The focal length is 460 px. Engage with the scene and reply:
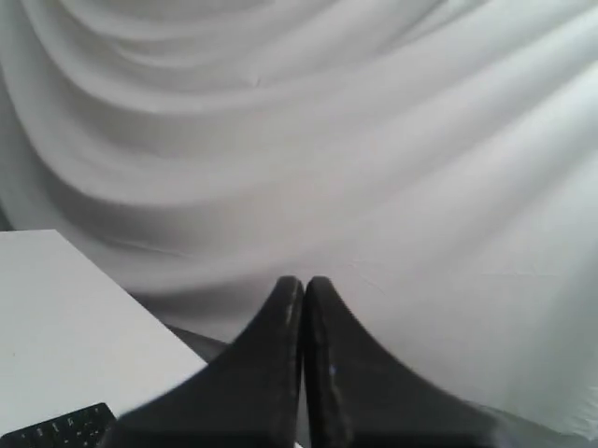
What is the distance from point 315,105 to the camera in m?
0.932

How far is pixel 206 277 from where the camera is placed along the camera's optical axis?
1.006 meters

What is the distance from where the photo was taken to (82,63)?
1071 millimetres

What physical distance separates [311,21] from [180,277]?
60.8cm

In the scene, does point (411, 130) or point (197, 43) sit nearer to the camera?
point (411, 130)

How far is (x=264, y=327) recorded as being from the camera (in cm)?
8.9

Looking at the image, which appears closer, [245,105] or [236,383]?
[236,383]

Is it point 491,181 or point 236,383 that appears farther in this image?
point 491,181

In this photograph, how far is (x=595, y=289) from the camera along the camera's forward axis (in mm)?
736

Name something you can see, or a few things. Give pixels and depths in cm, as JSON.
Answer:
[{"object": "keyboard", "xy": [62, 426], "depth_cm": 60.4}]

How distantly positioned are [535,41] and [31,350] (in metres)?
0.947

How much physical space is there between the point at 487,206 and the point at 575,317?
223mm

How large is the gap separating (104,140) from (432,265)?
2.564 feet

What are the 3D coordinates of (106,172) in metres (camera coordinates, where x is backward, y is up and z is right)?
(-1.077, 0.077, -0.444)

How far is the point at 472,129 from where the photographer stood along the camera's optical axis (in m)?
0.829

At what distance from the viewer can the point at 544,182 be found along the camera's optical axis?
2.552 feet

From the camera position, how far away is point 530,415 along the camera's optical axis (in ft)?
2.638

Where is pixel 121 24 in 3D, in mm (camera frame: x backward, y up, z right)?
(-1012, 394, -386)
